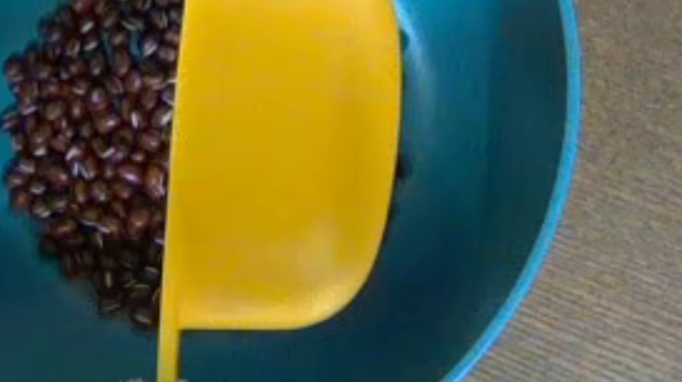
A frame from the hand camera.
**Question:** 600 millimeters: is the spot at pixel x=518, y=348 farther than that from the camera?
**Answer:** No.

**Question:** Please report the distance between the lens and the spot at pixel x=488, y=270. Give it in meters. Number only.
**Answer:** 0.173

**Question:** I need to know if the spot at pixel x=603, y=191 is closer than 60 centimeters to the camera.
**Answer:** Yes.

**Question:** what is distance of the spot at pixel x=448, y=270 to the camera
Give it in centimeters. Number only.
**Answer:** 19.2

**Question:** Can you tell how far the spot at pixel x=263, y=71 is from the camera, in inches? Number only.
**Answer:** 3.8

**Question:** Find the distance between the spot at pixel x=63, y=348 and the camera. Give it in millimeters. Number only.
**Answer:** 202

